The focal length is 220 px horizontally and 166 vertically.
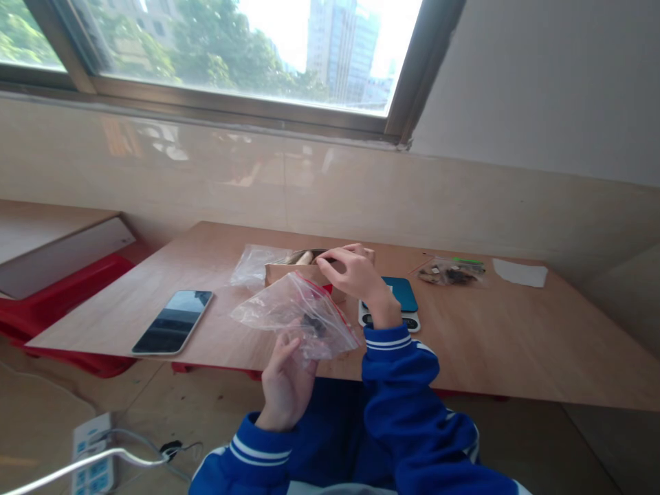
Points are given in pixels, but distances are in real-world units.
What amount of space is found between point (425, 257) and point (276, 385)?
60.3 cm

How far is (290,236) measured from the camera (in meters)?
0.76

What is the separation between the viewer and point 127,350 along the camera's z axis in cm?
37.9

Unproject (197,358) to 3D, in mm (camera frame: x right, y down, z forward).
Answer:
(-227, 255, 388)

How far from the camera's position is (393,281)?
0.55m

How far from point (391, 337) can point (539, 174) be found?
2.255ft

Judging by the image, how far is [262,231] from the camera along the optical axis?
2.535ft

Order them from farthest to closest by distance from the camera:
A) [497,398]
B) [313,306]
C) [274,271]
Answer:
1. [497,398]
2. [274,271]
3. [313,306]

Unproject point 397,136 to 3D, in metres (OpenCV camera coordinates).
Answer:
(0.162, -0.350, 0.516)

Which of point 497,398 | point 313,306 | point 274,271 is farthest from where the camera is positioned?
point 497,398

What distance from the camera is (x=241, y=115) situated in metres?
0.54

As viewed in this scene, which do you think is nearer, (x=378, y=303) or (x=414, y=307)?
(x=378, y=303)

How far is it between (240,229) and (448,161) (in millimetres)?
681

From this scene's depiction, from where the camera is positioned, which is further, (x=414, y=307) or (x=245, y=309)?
(x=414, y=307)

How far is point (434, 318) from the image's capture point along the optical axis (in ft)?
1.63

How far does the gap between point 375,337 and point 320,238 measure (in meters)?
0.53

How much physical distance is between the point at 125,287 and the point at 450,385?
2.285ft

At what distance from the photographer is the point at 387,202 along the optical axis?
66.5 centimetres

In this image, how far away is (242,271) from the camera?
1.681 feet

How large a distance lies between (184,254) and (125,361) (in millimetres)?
672

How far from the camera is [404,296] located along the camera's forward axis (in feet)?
1.70

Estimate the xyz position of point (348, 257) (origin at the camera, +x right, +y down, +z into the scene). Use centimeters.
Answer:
(2.6, 2.0, 30.4)

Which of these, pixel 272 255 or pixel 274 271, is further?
pixel 272 255
